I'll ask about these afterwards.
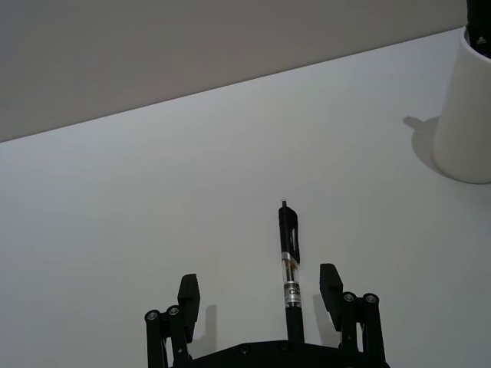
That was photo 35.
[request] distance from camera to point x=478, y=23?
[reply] 200 mm
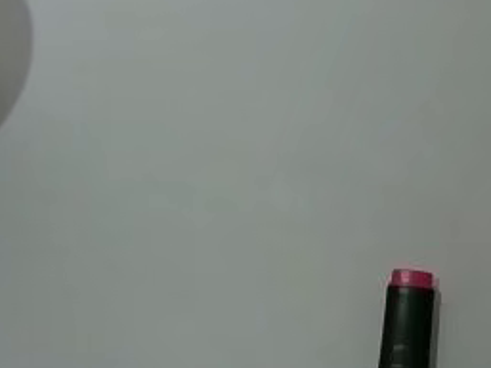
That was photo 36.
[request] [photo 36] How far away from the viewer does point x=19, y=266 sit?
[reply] 247 mm
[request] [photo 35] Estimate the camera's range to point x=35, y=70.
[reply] 338 mm
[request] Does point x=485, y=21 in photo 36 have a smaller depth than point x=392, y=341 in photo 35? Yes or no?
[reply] no
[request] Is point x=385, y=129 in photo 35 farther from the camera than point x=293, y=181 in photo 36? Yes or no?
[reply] yes
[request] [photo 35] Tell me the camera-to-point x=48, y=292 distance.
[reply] 248 mm
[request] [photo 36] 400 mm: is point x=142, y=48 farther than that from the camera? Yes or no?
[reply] no
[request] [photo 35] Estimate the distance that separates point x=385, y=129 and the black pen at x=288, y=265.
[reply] 183 mm
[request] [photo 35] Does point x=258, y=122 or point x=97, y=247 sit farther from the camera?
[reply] point x=258, y=122
